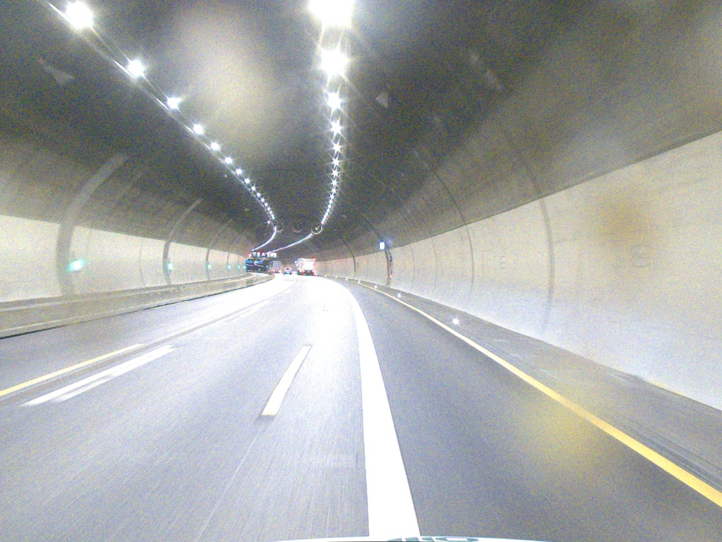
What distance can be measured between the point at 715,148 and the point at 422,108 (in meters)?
13.1

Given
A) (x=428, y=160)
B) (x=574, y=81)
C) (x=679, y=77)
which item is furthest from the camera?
(x=428, y=160)

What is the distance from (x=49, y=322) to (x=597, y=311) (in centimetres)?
1213

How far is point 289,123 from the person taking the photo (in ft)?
113

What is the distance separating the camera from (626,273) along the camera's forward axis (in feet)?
38.0

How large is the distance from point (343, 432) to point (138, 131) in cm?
2640

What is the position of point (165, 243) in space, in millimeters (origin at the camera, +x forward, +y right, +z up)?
(51329, -13647, 1837)

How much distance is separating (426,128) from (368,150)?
443 inches

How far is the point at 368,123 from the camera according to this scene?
91.4 ft

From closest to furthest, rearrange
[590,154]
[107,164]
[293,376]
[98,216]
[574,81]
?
[293,376] < [574,81] < [590,154] < [107,164] < [98,216]

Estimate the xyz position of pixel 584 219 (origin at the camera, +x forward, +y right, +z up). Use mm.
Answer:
(13470, 4176, 919)

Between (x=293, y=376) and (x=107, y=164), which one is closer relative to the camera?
(x=293, y=376)

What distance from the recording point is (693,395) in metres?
8.59

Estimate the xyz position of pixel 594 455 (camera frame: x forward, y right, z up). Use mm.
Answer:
(6135, 1983, -1490)

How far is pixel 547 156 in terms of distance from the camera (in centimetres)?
1434

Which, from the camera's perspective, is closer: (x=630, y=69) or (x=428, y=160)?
(x=630, y=69)

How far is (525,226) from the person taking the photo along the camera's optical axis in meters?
18.0

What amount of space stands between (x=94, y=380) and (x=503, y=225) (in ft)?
42.4

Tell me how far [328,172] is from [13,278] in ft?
82.3

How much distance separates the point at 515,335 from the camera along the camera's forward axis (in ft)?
54.3

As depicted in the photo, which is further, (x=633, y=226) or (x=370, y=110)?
(x=370, y=110)

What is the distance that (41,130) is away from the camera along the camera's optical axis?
2443 cm

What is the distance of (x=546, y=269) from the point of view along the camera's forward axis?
1656cm
